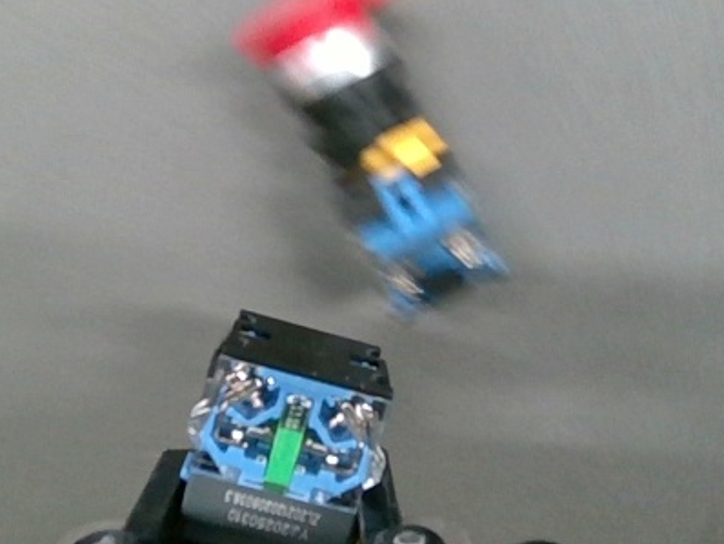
**Question:** depth check: the spot at pixel (8, 201) beyond the spot at pixel (324, 44)? Reply YES or NO.
**Answer:** YES

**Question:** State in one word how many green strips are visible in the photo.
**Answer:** One

**Question:** Compare the depth of the red-capped button at (284, 446) and the spot at pixel (586, 373). Which is farther?
**Answer:** It would be the spot at pixel (586, 373).

**Question:** Estimate how far from the lens the spot at pixel (595, 241) is.
**Answer:** 0.203 m from the camera.

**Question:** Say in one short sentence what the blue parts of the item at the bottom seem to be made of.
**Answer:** They seem to be made of plastic.

**Question:** distance from the spot at pixel (415, 144) to the red-capped button at (284, 446)?
**Answer:** I get 0.073 m.

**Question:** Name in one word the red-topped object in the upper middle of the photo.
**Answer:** Button

